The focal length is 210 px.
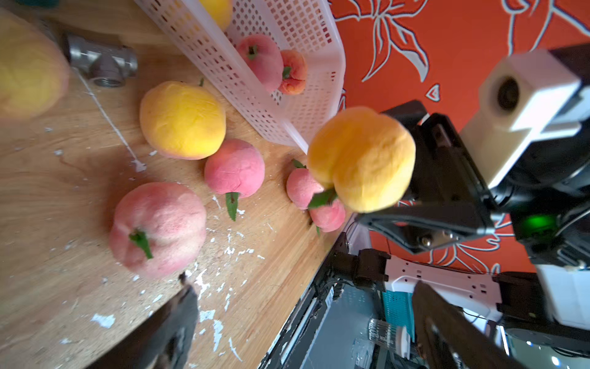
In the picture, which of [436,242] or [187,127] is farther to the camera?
[187,127]

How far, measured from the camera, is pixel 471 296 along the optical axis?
35.3 centimetres

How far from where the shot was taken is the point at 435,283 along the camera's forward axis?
38.6 cm

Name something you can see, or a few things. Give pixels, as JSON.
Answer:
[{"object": "yellow-orange peach", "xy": [360, 159]}]

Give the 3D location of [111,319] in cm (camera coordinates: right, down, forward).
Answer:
(-16.4, 11.6, 18.1)

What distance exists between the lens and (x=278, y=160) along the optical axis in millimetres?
317

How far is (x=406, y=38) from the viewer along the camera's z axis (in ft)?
1.423

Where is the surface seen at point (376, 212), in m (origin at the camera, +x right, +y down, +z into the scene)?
(0.052, 0.021, 0.136)

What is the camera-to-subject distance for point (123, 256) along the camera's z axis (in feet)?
0.520

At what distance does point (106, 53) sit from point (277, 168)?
211 millimetres

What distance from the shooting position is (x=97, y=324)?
17.5cm

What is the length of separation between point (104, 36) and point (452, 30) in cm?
52.8

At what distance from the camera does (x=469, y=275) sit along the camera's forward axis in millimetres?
374

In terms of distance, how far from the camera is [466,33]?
1.250ft

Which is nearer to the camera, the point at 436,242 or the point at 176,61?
the point at 436,242

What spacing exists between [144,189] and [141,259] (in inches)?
2.04

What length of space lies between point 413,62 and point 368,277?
0.437 m

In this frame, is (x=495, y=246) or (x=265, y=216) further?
(x=495, y=246)
